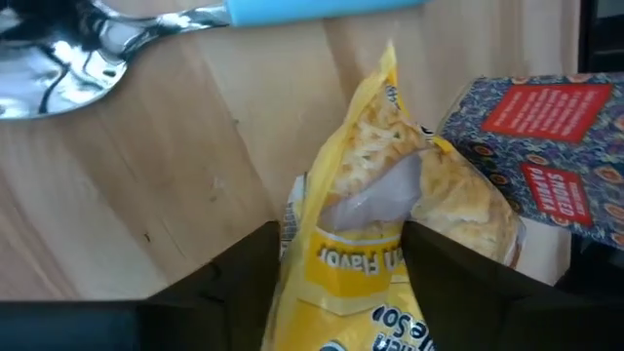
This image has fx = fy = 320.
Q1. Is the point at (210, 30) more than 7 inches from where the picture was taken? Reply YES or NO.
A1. NO

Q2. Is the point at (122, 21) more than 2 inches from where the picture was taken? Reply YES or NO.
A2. YES

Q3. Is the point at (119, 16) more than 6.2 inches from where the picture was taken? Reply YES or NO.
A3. NO

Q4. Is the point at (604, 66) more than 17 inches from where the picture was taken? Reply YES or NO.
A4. NO

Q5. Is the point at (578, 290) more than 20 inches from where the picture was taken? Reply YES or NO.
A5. NO

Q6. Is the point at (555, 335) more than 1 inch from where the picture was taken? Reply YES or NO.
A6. YES

